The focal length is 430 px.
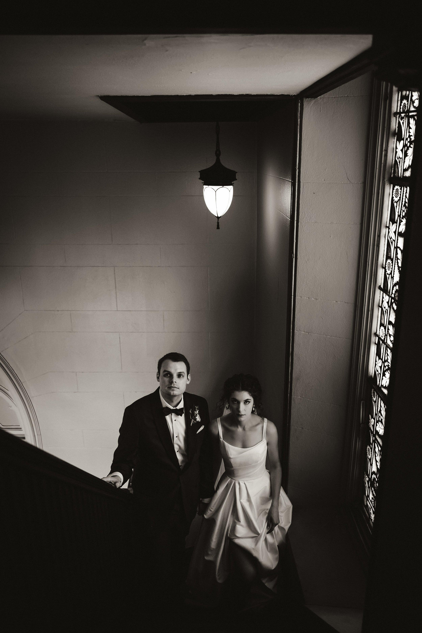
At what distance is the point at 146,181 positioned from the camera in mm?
4133

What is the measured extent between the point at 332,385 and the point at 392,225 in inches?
43.7

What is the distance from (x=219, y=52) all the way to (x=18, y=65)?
886mm

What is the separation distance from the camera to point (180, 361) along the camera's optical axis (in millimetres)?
2750

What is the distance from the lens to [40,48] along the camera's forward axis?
1.55 metres

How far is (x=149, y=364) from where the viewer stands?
458 cm

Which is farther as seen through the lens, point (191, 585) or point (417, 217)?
point (191, 585)

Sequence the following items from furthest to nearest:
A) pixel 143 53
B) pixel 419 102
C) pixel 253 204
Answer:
pixel 253 204, pixel 143 53, pixel 419 102

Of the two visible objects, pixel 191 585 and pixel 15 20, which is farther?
pixel 191 585

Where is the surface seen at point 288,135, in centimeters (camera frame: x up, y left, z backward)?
(119, -51, -286)

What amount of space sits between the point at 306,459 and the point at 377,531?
1.73m

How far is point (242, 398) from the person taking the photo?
2.70m

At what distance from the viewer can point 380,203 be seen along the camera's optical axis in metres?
2.44

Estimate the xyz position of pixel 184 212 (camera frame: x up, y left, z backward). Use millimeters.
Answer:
(1002, 259, -4207)

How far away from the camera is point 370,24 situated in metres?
1.22

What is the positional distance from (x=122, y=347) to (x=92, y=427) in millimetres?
981

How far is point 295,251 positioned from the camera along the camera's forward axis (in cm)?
276

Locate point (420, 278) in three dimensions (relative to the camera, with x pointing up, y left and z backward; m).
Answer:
(0.10, -0.55, -1.14)

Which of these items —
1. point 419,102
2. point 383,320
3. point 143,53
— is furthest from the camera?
point 383,320

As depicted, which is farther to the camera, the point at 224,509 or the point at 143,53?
the point at 224,509

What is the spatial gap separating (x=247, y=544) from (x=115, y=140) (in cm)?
353

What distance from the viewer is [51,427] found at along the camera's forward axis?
4.79 m

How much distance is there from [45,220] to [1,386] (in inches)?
74.9
